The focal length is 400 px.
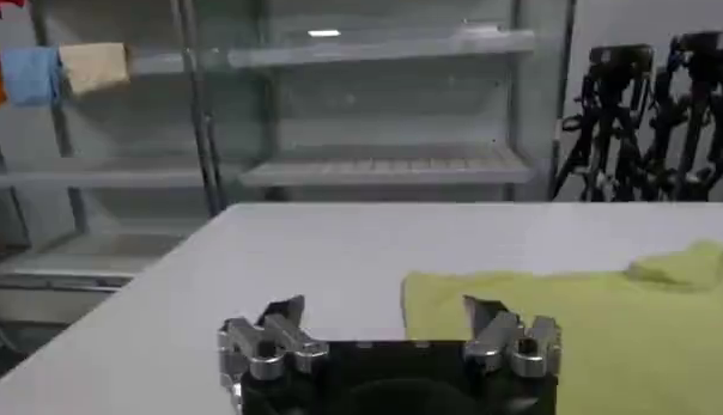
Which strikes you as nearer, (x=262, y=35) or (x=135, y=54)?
(x=135, y=54)

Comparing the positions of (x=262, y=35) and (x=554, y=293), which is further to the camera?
(x=262, y=35)

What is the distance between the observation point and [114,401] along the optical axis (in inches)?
12.82

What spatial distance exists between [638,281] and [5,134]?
230.0 centimetres

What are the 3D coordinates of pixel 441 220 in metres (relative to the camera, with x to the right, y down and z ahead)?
(0.133, 0.022, 0.664)

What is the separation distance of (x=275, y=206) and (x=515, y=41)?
0.793 metres

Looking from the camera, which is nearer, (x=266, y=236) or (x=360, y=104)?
(x=266, y=236)

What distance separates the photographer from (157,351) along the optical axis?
38.3cm

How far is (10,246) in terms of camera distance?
6.961 ft

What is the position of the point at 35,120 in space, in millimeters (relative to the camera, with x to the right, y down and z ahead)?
(-1392, -372, 1670)

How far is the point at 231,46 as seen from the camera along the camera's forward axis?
1.247 meters

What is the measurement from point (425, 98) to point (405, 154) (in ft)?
0.882

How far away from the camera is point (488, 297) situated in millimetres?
438

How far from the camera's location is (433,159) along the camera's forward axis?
1.294m

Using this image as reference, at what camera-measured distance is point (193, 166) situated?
4.385 feet

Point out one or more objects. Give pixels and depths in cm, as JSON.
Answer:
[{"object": "flat yellow-green sheet", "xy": [601, 324], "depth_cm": 38.0}]

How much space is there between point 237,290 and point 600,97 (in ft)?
4.084

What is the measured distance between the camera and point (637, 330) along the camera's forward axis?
0.369 m
